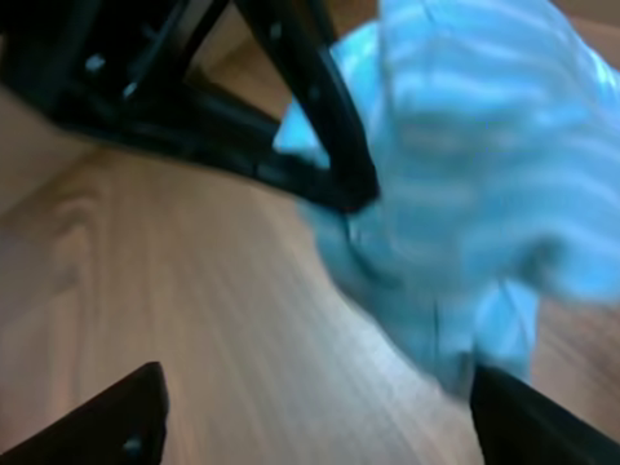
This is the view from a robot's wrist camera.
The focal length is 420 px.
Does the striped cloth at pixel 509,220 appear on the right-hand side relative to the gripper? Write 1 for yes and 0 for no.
1
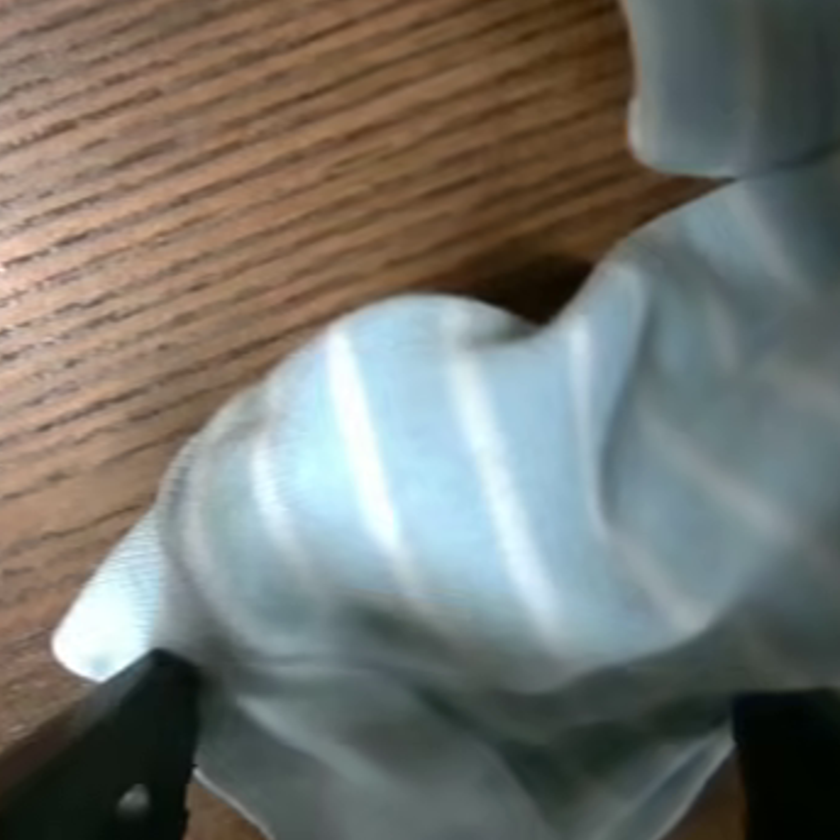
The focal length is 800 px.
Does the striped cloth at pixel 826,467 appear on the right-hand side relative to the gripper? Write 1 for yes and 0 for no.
1
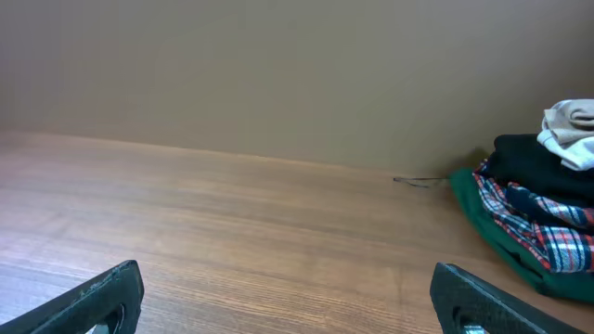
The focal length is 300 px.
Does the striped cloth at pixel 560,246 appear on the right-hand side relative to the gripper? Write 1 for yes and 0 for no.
1
